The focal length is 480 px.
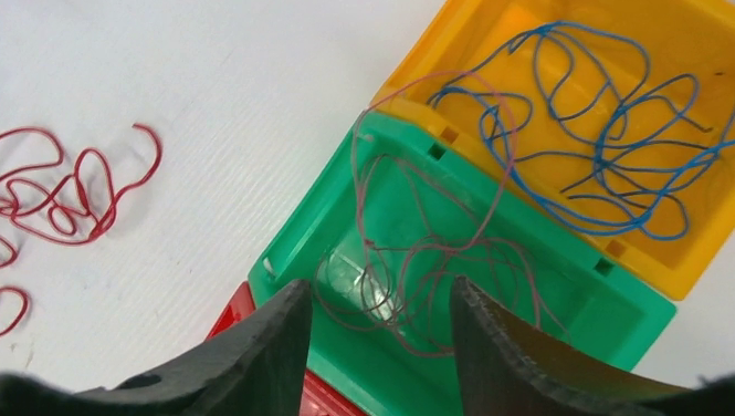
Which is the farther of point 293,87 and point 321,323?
point 293,87

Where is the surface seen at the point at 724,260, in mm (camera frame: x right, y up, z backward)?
(205, -30, -263)

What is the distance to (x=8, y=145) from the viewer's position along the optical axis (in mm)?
360

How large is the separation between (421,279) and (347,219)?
58 millimetres

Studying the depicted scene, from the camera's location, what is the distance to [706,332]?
0.261 metres

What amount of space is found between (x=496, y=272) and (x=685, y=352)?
116 mm

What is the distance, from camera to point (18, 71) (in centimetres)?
36.4

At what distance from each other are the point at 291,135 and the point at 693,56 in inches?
9.04

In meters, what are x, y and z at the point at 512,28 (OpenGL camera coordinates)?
(0.089, 0.110, -0.295)

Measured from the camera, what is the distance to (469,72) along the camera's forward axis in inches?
11.59

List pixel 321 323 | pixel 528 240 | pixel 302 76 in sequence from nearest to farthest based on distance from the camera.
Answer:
1. pixel 528 240
2. pixel 321 323
3. pixel 302 76

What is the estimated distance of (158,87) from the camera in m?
0.341

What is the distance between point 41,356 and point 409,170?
28.9cm

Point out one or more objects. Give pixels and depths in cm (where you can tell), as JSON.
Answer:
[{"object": "pale mauve cable", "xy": [449, 250]}, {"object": "green bin", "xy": [622, 314], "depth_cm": 21.3}]

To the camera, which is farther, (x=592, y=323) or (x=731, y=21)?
(x=592, y=323)

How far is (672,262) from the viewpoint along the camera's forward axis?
0.658 ft

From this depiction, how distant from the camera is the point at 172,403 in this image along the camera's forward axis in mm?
55

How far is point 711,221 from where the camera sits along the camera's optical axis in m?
0.196
